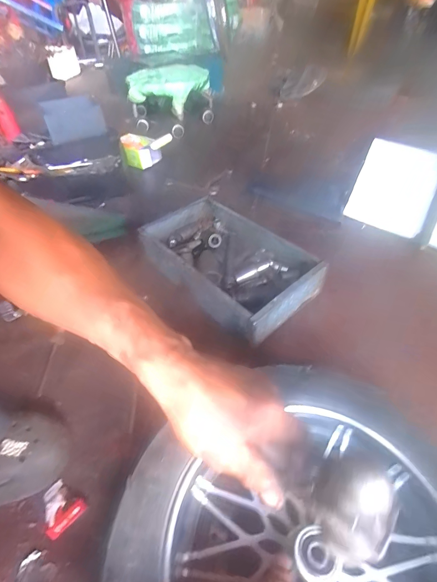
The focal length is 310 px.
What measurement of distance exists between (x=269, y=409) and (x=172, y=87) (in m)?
1.402

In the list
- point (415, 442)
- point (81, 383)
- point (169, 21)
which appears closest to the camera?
point (415, 442)

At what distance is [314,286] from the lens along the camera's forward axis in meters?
0.569

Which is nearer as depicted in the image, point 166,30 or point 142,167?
point 142,167

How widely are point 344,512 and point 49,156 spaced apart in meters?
1.179

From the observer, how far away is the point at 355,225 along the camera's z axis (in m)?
0.789

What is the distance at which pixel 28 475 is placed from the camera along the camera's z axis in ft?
1.256

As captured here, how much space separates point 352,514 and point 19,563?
15.72 inches

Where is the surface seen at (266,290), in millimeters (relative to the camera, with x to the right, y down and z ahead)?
(93, -1, 603)

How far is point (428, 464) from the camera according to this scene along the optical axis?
0.319 metres

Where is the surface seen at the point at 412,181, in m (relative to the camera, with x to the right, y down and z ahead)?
(0.482, -0.271, 0.774)

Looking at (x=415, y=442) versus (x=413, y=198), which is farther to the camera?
(x=413, y=198)

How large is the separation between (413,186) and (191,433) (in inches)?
33.28

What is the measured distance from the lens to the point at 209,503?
1.087ft

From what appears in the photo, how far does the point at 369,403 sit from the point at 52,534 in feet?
1.333

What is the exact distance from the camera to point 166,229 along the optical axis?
0.721m

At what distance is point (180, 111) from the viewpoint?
128.0cm

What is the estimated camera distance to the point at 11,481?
0.376 metres

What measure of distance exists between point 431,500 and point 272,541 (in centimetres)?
16.1

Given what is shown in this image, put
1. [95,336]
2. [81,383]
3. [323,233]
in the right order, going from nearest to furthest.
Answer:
[95,336]
[81,383]
[323,233]

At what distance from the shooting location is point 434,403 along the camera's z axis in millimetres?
456

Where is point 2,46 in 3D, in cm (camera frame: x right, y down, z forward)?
(-136.9, -154.8, 197.9)

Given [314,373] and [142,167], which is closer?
[314,373]
